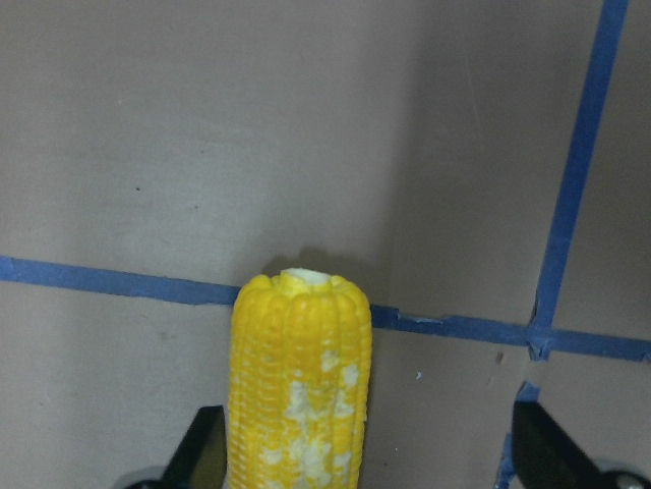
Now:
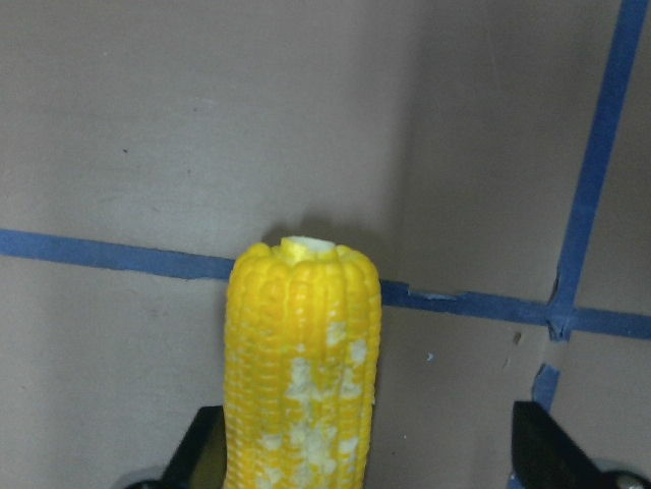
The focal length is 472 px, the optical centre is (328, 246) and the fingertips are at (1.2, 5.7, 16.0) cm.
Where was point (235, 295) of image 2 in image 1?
[239, 324]
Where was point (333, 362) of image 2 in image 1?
[327, 385]
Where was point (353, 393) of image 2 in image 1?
[346, 413]
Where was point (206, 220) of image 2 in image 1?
[212, 251]
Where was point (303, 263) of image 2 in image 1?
[300, 296]
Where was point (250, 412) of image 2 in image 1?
[253, 430]
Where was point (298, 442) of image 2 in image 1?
[296, 457]
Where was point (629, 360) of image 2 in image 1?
[604, 377]
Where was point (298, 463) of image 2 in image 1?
[296, 476]
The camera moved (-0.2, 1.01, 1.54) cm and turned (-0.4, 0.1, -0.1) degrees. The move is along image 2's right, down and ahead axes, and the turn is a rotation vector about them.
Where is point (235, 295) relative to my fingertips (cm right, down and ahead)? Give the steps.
Same point in image 1: (239, 324)
Lens distortion: small
With the camera's turn undone = (239, 324) rotated by (0.4, -0.1, 0.1) degrees = (238, 320)
Parallax in y = 320 - 295 = 25 px
Pixels from centre = 320 - 246 = 74 px
Depth = (focal length × move down - pixels from centre × move ahead) / parallax = (472 × 1.01 - 74 × 1.54) / 25 = (476.72 - 113.96) / 25 = 362.76 / 25 = 14.5 cm
Right of the camera = (x - centre x) × depth / focal length = (235 - 328) × 14.5 / 472 = -2.9 cm
Down from the camera = (y - centre y) × depth / focal length = (295 - 246) × 14.5 / 472 = 1.5 cm
Offset = (right, down, depth) - fingertips = (-2.9, 1.5, 14.5) - (1.2, 5.7, 16.0) = (-4.1, -4.2, -1.5) cm
Between the fingers? no
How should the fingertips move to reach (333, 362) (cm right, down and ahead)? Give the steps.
Same point in image 1: (327, 385)
Lens distortion: small
With the camera's turn undone = (327, 385) rotated by (0.4, -0.1, 0.1) degrees = (326, 381)
Parallax in y = 381 - 362 = 19 px
Pixels from centre = 381 - 246 = 135 px
Depth = (focal length × move down - pixels from centre × move ahead) / parallax = (472 × 1.01 - 135 × 1.54) / 19 = (476.72 - 207.9) / 19 = 268.82 / 19 = 14.1 cm
Right of the camera = (x - centre x) × depth / focal length = (333 - 328) × 14.1 / 472 = 0.1 cm
Down from the camera = (y - centre y) × depth / focal length = (362 - 246) × 14.1 / 472 = 3.5 cm
Offset = (right, down, depth) - fingertips = (0.1, 3.5, 14.1) - (1.2, 5.7, 16.0) = (-1.1, -2.2, -1.9) cm
Between the fingers? no
